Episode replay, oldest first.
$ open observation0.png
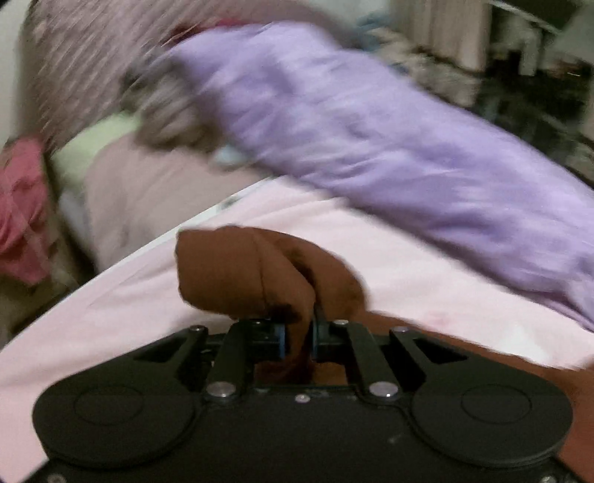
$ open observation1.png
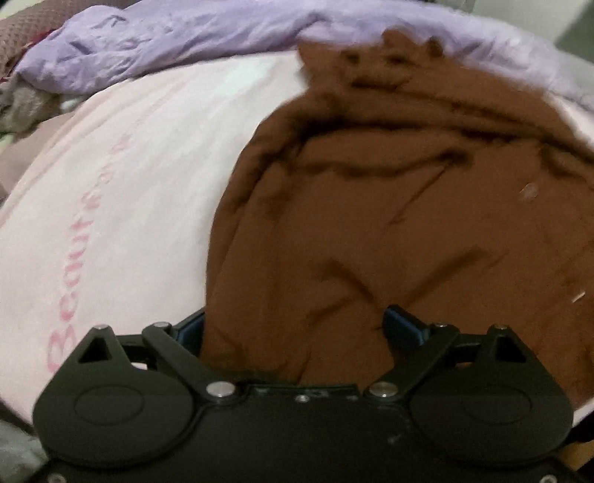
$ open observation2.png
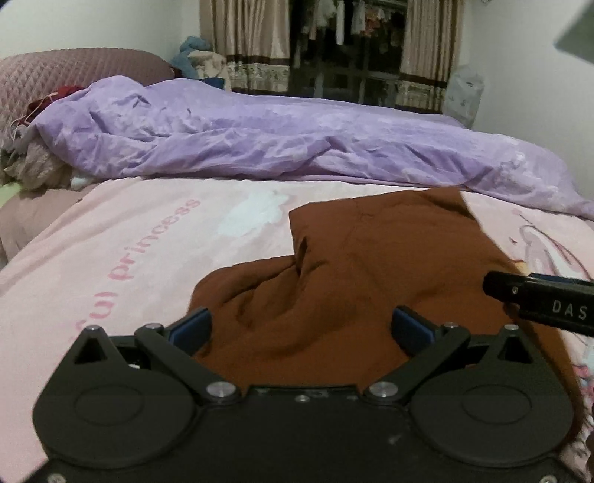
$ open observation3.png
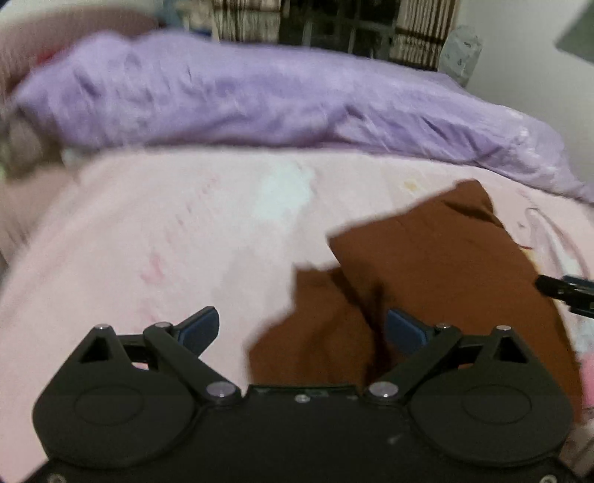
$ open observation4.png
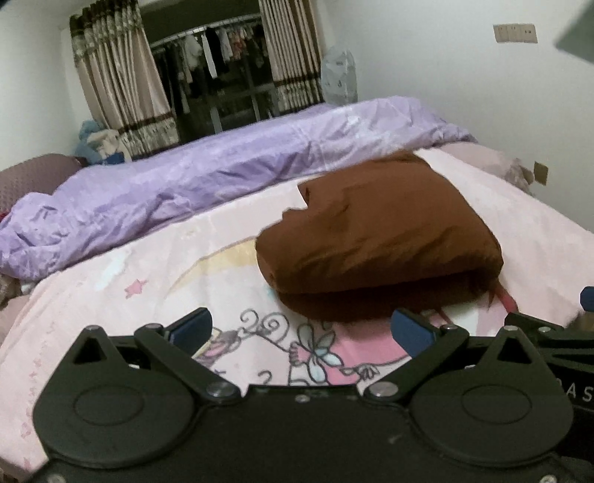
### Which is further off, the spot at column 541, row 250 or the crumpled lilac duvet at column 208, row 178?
the crumpled lilac duvet at column 208, row 178

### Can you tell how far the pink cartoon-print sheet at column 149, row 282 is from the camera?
0.475 m

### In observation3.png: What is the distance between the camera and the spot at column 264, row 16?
1.690 m

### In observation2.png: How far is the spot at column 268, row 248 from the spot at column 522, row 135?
2.143 m

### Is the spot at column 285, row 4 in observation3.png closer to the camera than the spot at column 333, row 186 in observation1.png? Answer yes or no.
no

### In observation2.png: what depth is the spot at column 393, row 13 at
2.235 m

